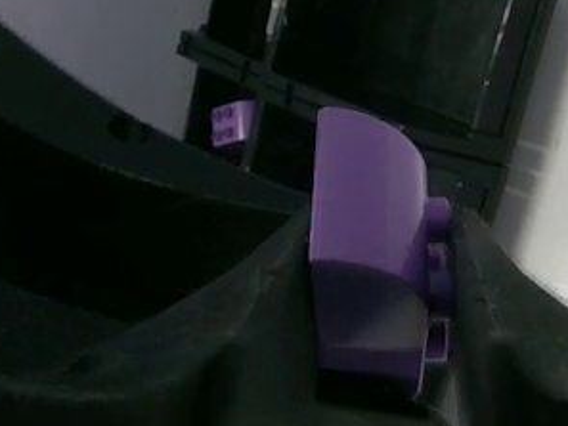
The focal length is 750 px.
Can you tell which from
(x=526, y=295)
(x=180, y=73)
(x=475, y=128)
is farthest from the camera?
(x=180, y=73)

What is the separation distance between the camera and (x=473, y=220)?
13.2 cm

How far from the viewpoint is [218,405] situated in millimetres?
71

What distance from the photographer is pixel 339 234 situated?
12.1cm

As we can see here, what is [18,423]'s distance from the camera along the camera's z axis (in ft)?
0.15

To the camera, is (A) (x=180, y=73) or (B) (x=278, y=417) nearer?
(B) (x=278, y=417)

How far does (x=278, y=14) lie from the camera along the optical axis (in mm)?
502

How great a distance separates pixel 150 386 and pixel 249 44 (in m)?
0.61

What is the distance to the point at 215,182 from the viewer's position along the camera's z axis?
0.535ft

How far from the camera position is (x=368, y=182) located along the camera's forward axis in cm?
12.5

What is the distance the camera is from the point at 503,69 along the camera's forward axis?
40.9cm

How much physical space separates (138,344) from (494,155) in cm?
36.1

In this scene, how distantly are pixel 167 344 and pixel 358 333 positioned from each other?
2.09 inches

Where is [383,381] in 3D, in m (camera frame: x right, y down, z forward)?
(0.019, 0.032, 0.145)

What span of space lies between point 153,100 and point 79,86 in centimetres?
58.7

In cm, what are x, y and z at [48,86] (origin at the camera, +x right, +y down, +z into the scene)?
(-4.7, -2.6, 15.9)

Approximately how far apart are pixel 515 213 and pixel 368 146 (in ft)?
1.13

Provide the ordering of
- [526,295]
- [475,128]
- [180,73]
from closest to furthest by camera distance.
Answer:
[526,295]
[475,128]
[180,73]

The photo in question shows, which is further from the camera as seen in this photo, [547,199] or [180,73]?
[180,73]

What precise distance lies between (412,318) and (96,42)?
0.61m

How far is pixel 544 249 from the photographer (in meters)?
0.43

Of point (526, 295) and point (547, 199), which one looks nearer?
point (526, 295)

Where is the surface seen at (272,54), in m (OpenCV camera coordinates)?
(-0.007, -0.107, 0.508)
